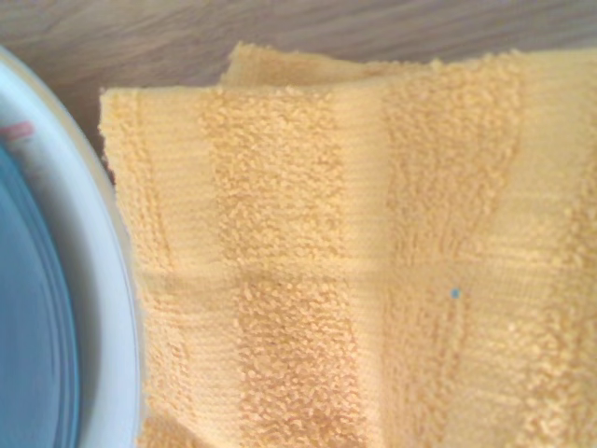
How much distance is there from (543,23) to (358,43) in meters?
0.053

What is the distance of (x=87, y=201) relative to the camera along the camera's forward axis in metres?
0.185

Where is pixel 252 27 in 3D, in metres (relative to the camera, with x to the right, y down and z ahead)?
(-0.018, -0.066, 0.187)

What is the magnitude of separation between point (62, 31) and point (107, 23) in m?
0.021

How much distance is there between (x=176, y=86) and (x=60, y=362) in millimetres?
103

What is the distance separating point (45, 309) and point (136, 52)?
0.096 meters

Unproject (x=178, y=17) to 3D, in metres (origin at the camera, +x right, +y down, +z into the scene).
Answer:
(-0.044, -0.073, 0.195)

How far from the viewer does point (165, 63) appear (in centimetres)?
19.8

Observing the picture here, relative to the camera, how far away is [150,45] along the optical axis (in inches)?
7.87

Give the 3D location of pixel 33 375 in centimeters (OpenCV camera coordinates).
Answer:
(-9.7, 5.3, 20.0)

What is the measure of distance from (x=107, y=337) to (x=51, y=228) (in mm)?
42

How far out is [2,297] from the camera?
0.661 feet

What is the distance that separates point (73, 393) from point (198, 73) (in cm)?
11.7

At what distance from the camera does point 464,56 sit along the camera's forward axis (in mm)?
166

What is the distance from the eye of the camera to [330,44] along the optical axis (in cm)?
17.9

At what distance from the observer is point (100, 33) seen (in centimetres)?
20.7

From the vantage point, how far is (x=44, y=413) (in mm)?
199

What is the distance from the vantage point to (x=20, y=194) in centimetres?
18.8
